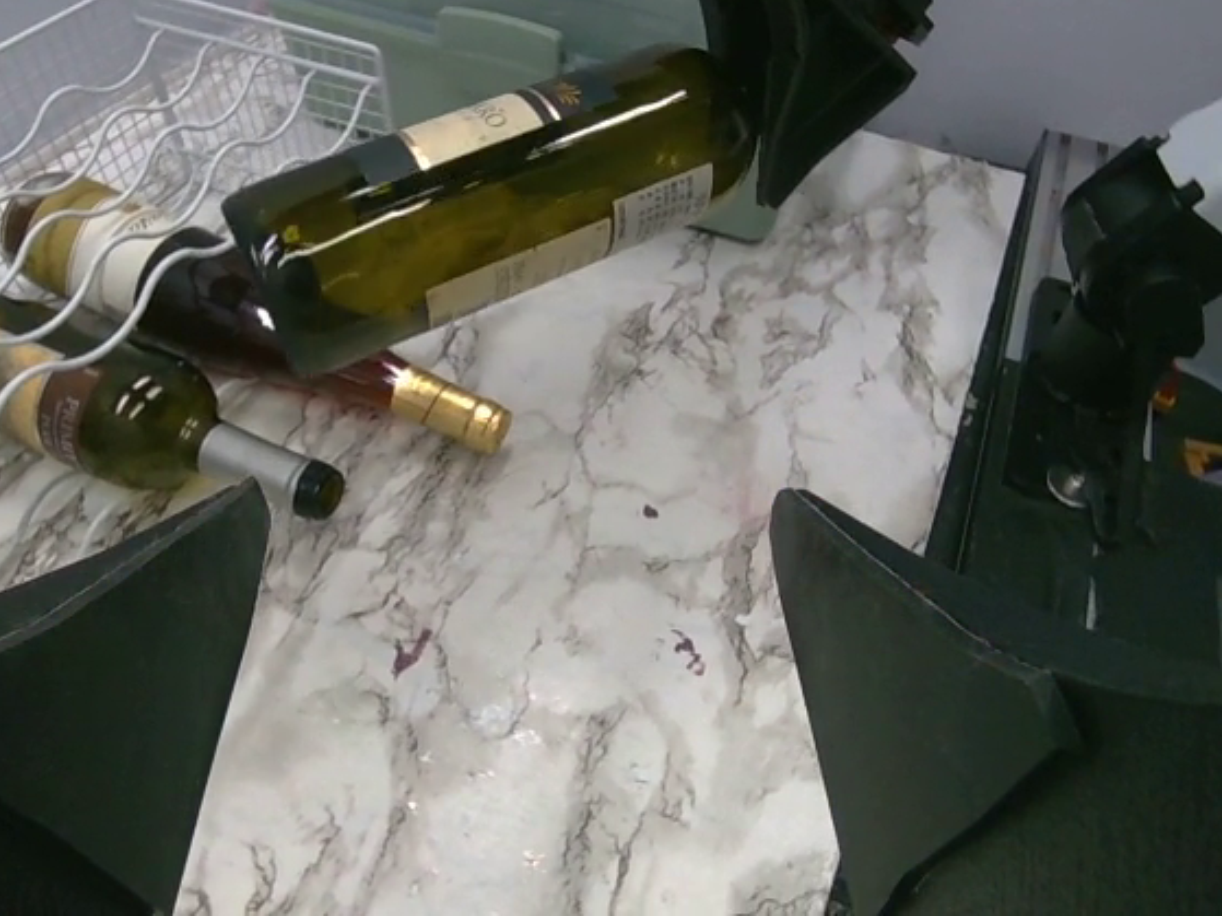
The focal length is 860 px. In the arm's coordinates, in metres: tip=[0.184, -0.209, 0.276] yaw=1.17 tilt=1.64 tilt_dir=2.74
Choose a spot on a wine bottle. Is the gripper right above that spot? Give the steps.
Wine bottle: at (377, 243)
Where the gripper would land: (537, 906)
Error right in the picture ≈ -0.052 m
Error up in the picture ≈ 0.152 m
Picture right, in the arm's axes = (cos(yaw), sin(yaw)) = (cos(1.17), sin(1.17)) = (0.390, 0.921)
Picture up, in the arm's axes = (-sin(yaw), cos(yaw)) = (-0.921, 0.390)
Move = error right * picture right + error up * picture up = -0.052 * (0.390, 0.921) + 0.152 * (-0.921, 0.390) = (-0.160, 0.011) m
Target = tip + move = (0.184, -0.209) + (-0.160, 0.011) = (0.024, -0.198) m
Length of the move = sqrt((-0.160)^2 + 0.011^2) = 0.160 m
Lined up (within 0.02 m)? 0.160 >= 0.02, so no
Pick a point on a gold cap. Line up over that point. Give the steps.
Gold cap: at (429, 401)
Where the gripper would land: (537, 906)
Error right in the picture ≈ -0.060 m
Error up in the picture ≈ 0.236 m
Picture right, in the arm's axes = (cos(yaw), sin(yaw)) = (cos(1.17), sin(1.17)) = (0.390, 0.921)
Picture up, in the arm's axes = (-sin(yaw), cos(yaw)) = (-0.921, 0.390)
Move = error right * picture right + error up * picture up = -0.060 * (0.390, 0.921) + 0.236 * (-0.921, 0.390) = (-0.241, 0.037) m
Target = tip + move = (0.184, -0.209) + (-0.241, 0.037) = (-0.057, -0.172) m
Length of the move = sqrt((-0.241)^2 + 0.037^2) = 0.244 m
Lined up to begin with (within 0.02 m)? 0.244 >= 0.02, so no
